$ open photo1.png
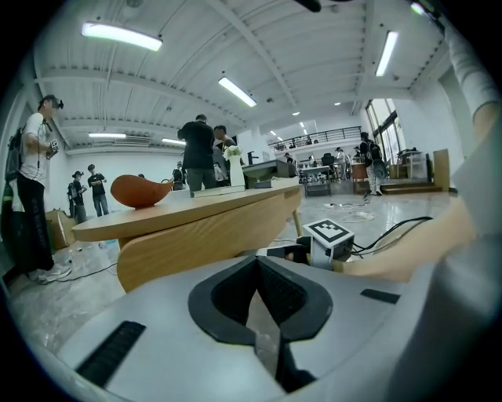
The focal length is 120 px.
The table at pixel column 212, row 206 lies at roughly 16 cm from the camera.
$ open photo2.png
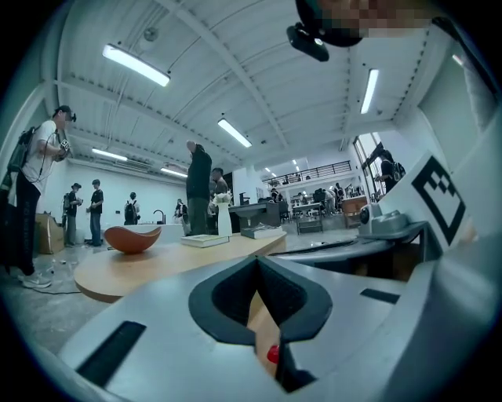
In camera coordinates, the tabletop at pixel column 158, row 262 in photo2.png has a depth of 25 cm.
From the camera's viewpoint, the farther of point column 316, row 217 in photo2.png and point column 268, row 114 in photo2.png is point column 316, row 217 in photo2.png.
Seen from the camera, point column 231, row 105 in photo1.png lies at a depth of 282 cm.
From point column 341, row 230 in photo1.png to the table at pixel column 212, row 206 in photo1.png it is 20 cm.
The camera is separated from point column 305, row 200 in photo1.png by 276 cm.
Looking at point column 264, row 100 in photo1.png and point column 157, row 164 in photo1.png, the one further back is point column 157, row 164 in photo1.png.
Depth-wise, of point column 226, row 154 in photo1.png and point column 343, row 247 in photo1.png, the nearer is point column 343, row 247 in photo1.png.
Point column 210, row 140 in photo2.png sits 309 cm from the camera.
